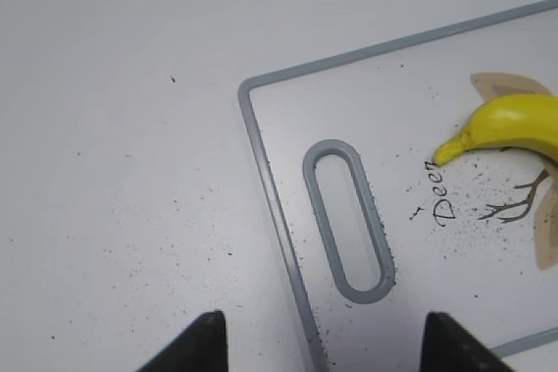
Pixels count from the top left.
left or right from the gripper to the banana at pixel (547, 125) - right
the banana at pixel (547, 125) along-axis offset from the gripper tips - 20.1 centimeters
